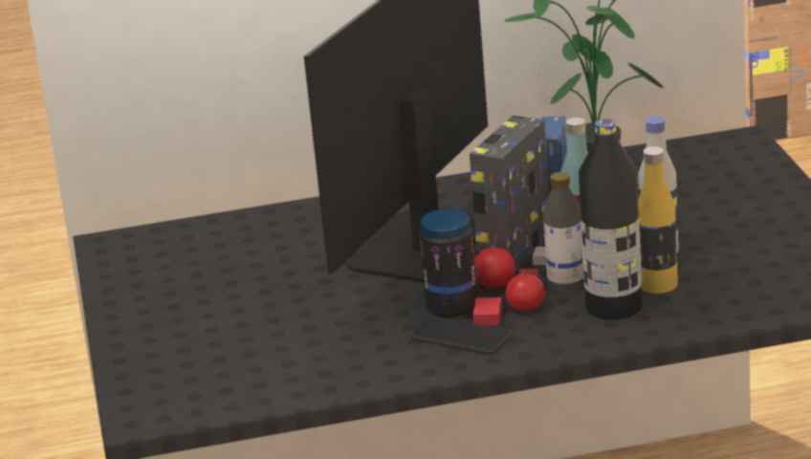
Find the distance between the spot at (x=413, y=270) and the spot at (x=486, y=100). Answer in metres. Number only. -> 0.41
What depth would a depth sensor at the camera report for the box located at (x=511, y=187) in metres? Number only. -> 3.44
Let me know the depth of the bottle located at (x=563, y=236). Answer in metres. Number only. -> 3.39
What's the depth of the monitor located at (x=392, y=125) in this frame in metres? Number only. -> 3.46
